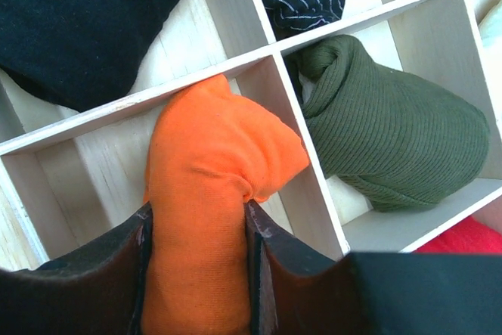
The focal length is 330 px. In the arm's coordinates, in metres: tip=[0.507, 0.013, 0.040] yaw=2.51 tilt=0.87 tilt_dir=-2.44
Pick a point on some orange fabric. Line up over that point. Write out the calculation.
Orange fabric: at (227, 153)
Where the gripper would land: (198, 195)
Error right in the picture: about 0.002 m
Error up in the picture: about 0.020 m
Picture right, in the arm's axes = (cos(yaw), sin(yaw)) = (cos(2.51), sin(2.51)) = (-0.807, 0.590)
Picture up, in the arm's axes = (-sin(yaw), cos(yaw)) = (-0.590, -0.807)
Move = error right * picture right + error up * picture up = 0.002 * (-0.807, 0.590) + 0.020 * (-0.590, -0.807) = (-0.013, -0.015) m
New position = tip + move = (0.507, 0.013) + (-0.013, -0.015) = (0.494, -0.002) m
Distance to move = sqrt((-0.013)^2 + (-0.015)^2) = 0.01985 m
Lined up already (within 0.02 m)? 0.01985 < 0.02, so yes
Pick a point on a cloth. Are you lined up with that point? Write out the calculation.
Cloth: at (398, 132)
Where the gripper would land: (198, 195)
Error right in the picture: about 0.078 m
Error up in the picture: about 0.029 m
Picture right, in the arm's axes = (cos(yaw), sin(yaw)) = (cos(2.51), sin(2.51)) = (-0.807, 0.590)
Picture up, in the arm's axes = (-sin(yaw), cos(yaw)) = (-0.590, -0.807)
Move = error right * picture right + error up * picture up = 0.078 * (-0.807, 0.590) + 0.029 * (-0.590, -0.807) = (-0.080, 0.023) m
New position = tip + move = (0.507, 0.013) + (-0.080, 0.023) = (0.427, 0.036) m
Distance to move = sqrt((-0.080)^2 + 0.023^2) = 0.083 m
Lined up (within 0.02 m)? 0.083 >= 0.02, so no
